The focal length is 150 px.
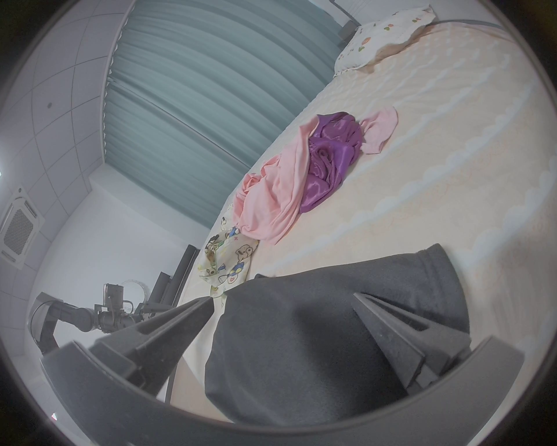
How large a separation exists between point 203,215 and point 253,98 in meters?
2.035

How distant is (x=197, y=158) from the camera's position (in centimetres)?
170.0

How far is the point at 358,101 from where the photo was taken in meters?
0.278

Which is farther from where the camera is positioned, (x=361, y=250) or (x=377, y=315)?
(x=361, y=250)

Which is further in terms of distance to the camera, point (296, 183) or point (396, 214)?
point (296, 183)

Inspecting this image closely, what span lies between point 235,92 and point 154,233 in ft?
8.507

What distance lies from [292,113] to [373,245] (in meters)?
1.550

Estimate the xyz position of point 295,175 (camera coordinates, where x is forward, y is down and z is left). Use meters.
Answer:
(0.234, -0.076, -0.028)

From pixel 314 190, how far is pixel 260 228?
12.7cm

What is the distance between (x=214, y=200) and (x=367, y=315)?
243.1 centimetres

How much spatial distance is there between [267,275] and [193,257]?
2.608 metres

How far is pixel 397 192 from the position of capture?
0.404ft

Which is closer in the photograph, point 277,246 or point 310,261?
point 310,261

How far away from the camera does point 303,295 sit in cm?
12.3

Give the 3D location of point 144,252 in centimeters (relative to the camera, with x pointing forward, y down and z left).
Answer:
(203.2, 49.6, 230.8)

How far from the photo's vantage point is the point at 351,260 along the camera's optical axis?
0.435 ft

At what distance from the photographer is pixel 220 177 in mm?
1897

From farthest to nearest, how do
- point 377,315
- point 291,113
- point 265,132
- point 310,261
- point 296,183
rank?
point 265,132 → point 291,113 → point 296,183 → point 310,261 → point 377,315

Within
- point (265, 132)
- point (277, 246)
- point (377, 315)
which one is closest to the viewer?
point (377, 315)

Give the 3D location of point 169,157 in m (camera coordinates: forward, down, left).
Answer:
(1.678, -0.907, 1.494)

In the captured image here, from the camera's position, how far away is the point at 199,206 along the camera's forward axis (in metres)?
2.357

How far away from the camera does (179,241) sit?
2379 millimetres

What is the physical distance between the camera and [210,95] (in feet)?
3.733
